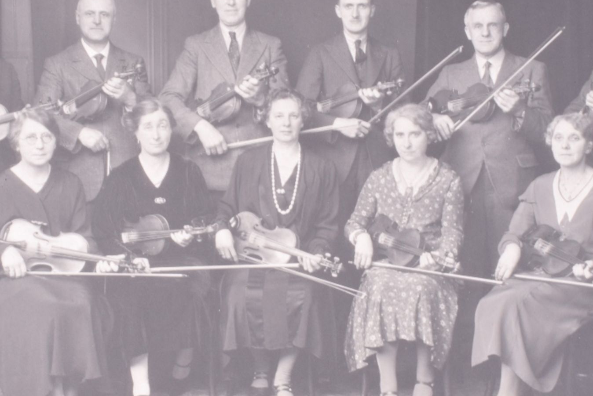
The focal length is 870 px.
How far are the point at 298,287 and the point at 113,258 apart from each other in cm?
82

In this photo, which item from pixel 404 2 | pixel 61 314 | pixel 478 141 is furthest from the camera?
pixel 404 2

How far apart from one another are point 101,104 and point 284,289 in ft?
4.17

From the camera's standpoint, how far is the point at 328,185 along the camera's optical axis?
410 centimetres

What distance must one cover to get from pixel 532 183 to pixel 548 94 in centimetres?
50

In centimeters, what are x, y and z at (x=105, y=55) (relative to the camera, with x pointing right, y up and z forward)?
(-94, 71, 429)

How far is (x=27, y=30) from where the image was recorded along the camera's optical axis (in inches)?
180

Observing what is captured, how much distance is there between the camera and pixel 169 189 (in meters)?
4.00

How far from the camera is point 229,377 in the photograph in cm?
401

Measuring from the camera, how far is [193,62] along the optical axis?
170 inches

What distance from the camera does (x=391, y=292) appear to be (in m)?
3.71

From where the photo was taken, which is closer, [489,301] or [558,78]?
[489,301]

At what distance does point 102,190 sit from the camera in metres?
4.01

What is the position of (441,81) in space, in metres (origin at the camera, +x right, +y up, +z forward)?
(0.71, 0.57, 4.23)

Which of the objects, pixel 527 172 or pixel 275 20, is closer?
pixel 527 172

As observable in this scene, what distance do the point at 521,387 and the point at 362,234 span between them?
0.93 m

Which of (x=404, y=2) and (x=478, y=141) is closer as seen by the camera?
(x=478, y=141)

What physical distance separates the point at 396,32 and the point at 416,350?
181cm

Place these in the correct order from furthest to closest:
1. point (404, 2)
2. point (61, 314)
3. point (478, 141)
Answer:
point (404, 2) → point (478, 141) → point (61, 314)

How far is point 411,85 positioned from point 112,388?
2191 mm

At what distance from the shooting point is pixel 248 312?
3.85 metres

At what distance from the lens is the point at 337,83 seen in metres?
4.25

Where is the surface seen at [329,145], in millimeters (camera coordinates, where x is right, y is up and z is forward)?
(164, 260, 4286)
